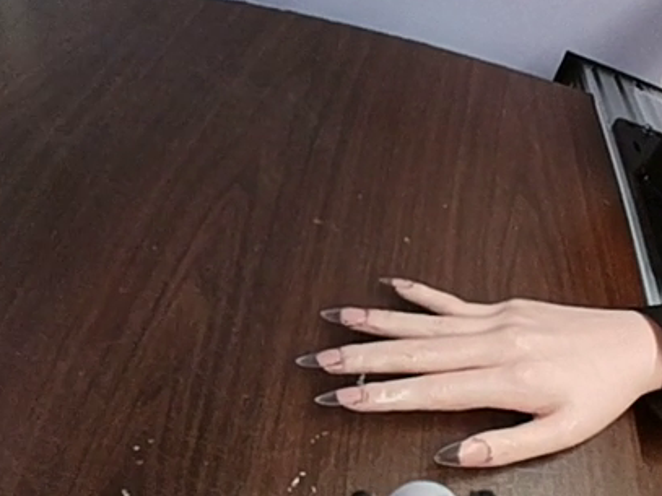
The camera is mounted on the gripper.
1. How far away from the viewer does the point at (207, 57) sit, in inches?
17.1 inches
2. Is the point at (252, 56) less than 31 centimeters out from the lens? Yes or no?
no
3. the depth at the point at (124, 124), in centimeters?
36.5 centimeters
